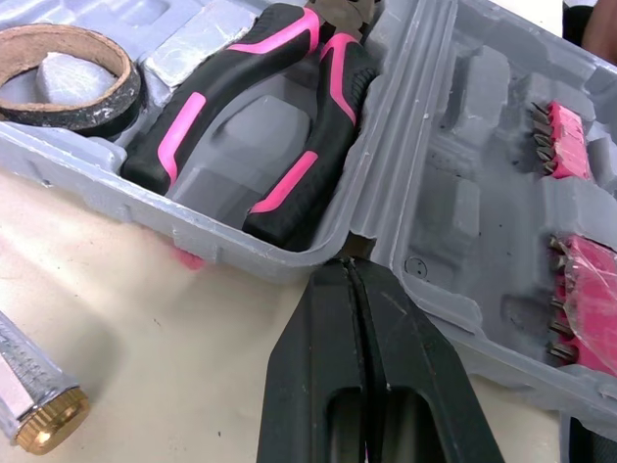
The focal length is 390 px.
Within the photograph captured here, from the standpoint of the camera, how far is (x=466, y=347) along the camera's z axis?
3.85 inches

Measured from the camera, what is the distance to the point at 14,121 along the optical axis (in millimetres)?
99

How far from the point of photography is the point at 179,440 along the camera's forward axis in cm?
9.4

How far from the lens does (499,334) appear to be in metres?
0.118

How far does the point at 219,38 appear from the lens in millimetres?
135

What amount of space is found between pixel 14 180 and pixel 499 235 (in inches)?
6.38

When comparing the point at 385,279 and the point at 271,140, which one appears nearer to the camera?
the point at 385,279

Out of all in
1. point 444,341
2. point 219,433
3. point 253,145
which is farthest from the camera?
point 253,145

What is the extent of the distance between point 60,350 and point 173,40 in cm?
10.1

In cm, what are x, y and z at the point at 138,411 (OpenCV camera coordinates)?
(-4.2, 4.5, 9.5)

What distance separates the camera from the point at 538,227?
137 millimetres

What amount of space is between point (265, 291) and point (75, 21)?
0.113m

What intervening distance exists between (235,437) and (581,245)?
0.124 m

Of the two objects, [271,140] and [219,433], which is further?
[271,140]

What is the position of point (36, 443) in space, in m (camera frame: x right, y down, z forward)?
(-0.058, 0.045, 0.081)

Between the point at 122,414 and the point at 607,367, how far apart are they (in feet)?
0.425

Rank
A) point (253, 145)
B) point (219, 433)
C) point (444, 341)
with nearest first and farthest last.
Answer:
point (444, 341) < point (219, 433) < point (253, 145)

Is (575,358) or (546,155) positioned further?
(546,155)

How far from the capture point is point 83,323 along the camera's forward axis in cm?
10.1

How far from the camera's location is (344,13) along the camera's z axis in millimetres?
163

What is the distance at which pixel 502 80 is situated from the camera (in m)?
0.176

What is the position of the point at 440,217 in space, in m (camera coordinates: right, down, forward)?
(0.046, -0.005, 0.133)

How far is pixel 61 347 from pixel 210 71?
3.52 inches
